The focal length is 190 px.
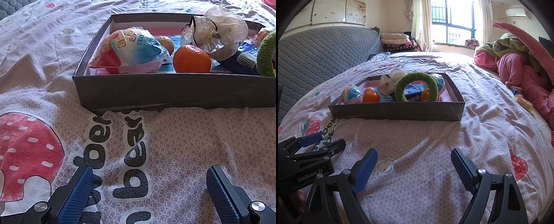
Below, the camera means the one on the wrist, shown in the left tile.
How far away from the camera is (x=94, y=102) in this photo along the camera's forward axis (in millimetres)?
167

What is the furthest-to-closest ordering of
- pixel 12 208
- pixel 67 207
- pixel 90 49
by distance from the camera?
1. pixel 90 49
2. pixel 12 208
3. pixel 67 207

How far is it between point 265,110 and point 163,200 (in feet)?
0.43

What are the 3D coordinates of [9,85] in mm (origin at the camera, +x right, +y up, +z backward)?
(-179, 37, -219)

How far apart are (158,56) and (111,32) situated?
0.598 ft

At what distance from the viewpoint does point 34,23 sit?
15.33 inches

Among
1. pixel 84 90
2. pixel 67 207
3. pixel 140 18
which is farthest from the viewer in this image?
pixel 140 18

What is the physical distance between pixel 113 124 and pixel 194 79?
0.246ft

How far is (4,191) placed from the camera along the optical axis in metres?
0.11

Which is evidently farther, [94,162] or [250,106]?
[250,106]

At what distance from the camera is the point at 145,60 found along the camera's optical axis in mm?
166

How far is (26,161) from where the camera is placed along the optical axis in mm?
124

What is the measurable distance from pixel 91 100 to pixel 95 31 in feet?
0.70

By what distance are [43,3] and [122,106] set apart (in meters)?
0.63

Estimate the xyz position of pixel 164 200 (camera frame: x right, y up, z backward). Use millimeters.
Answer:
(17, -56, -111)

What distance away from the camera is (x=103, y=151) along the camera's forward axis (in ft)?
0.45

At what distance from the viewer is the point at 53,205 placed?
7.4 centimetres

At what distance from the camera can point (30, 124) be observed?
14.5cm

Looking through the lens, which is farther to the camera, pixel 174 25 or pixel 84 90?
pixel 174 25

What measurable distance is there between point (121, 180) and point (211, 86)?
104mm

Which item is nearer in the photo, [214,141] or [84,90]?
[214,141]

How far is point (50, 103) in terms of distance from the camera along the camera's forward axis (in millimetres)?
174

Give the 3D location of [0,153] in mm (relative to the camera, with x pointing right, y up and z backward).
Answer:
(-118, -34, -128)
